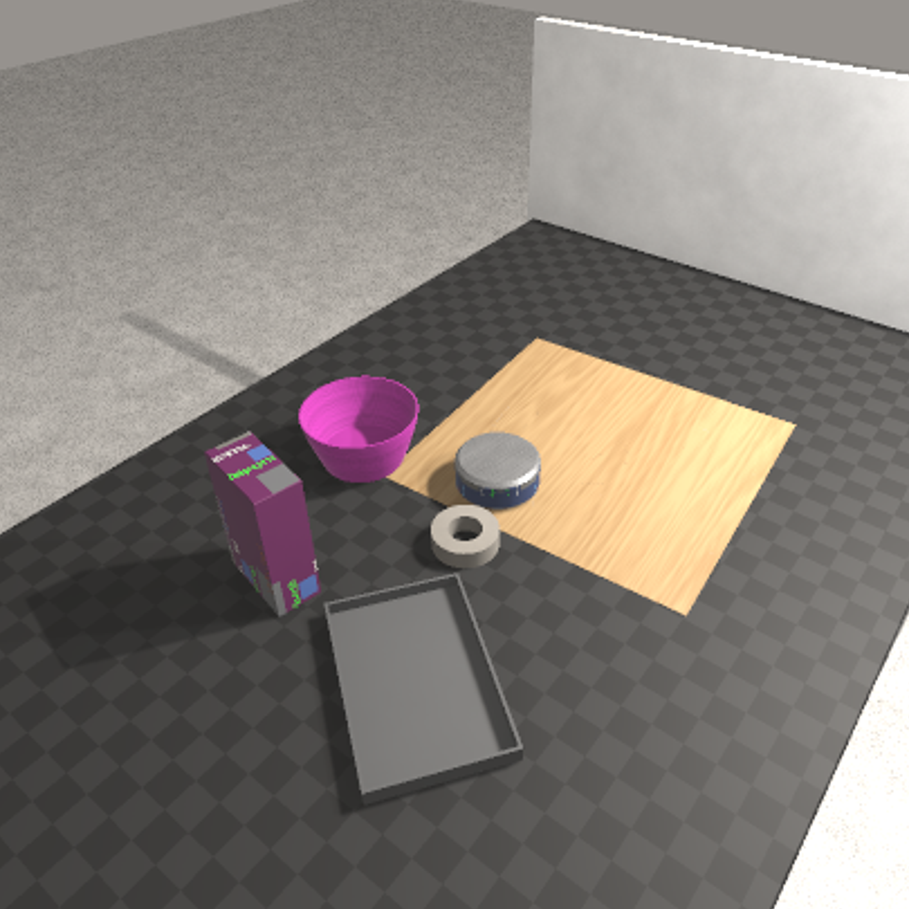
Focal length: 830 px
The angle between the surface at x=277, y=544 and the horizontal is 89 deg.
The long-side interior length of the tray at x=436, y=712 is 0.17 m.
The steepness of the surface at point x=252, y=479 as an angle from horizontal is 1 deg.
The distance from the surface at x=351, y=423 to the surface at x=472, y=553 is 0.24 m.
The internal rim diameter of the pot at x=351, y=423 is 0.12 m.
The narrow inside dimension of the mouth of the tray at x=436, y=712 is 0.11 m.
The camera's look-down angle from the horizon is 40 deg.
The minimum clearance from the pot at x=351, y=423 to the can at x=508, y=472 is 0.05 m.
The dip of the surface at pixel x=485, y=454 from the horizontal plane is 0 deg.
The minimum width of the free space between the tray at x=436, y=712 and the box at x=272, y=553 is 0.02 m.
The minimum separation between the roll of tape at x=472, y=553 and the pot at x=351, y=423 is 0.08 m.
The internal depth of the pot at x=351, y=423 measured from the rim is 0.05 m.
